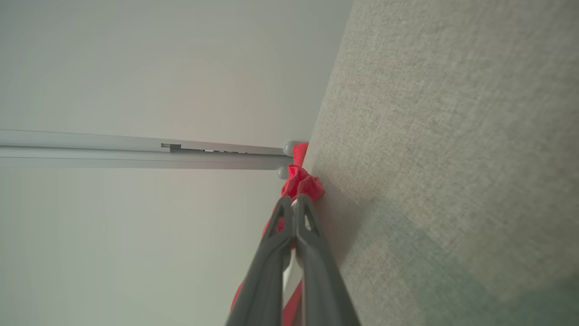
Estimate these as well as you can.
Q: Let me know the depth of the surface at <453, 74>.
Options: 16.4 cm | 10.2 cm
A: 10.2 cm
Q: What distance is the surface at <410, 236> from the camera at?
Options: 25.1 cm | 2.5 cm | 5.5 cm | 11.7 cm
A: 11.7 cm
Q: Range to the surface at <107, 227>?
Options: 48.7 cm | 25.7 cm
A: 48.7 cm
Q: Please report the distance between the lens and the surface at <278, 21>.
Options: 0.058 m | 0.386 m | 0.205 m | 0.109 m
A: 0.386 m
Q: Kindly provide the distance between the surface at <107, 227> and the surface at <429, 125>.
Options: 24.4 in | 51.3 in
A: 24.4 in
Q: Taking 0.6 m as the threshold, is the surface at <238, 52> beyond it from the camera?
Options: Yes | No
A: No
